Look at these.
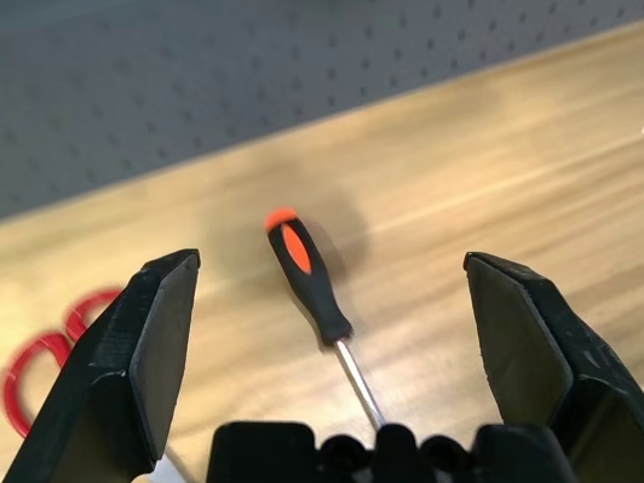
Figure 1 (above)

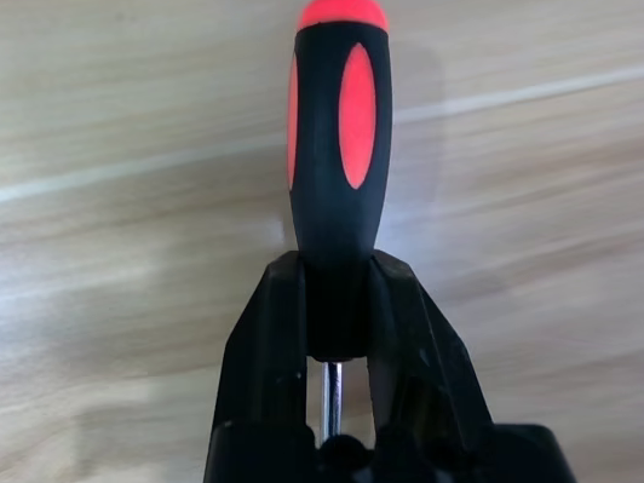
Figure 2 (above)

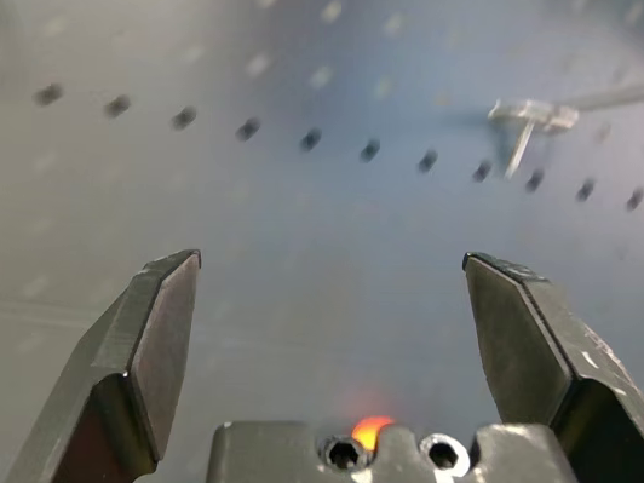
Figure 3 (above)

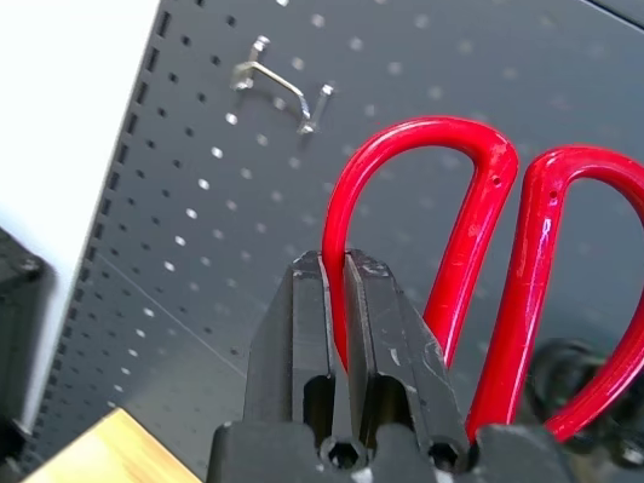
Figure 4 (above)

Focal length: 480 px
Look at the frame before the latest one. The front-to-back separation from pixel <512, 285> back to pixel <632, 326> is 12.8 centimetres.
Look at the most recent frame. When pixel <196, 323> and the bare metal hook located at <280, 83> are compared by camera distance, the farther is pixel <196, 323>.
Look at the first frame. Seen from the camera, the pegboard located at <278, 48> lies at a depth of 27.7 centimetres.
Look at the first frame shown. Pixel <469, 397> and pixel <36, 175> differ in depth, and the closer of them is pixel <469, 397>.
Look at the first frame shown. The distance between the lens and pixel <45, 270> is 28.7 centimetres.
